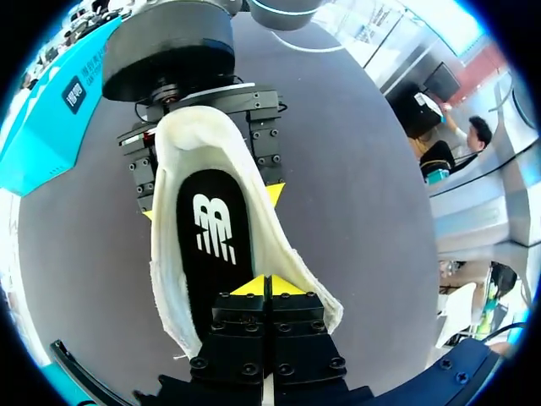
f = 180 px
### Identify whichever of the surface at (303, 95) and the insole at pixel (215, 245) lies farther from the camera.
the surface at (303, 95)

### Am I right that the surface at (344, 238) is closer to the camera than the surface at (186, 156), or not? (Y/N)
N

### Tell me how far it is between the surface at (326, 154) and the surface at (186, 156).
7.3in

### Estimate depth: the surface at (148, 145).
4.4in

